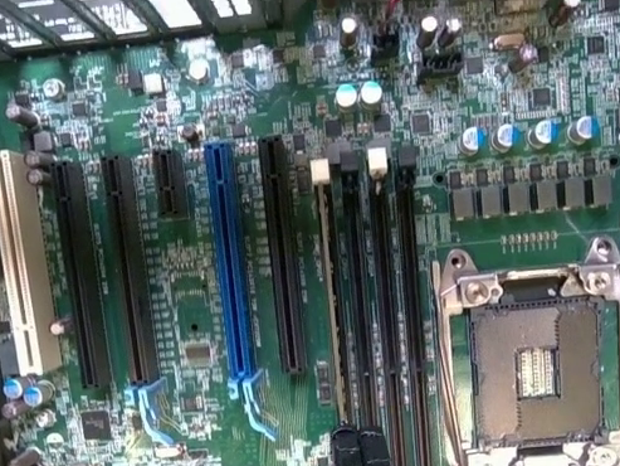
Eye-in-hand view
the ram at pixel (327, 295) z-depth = 19.5 centimetres
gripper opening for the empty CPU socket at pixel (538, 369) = 4.8 centimetres
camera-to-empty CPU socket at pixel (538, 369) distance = 19.5 centimetres
